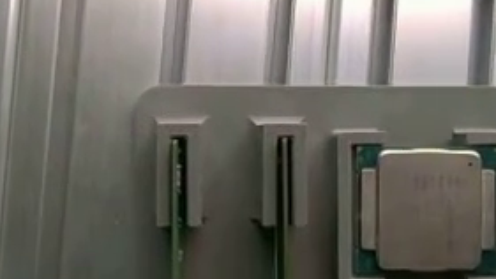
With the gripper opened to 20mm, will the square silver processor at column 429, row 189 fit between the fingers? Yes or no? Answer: no
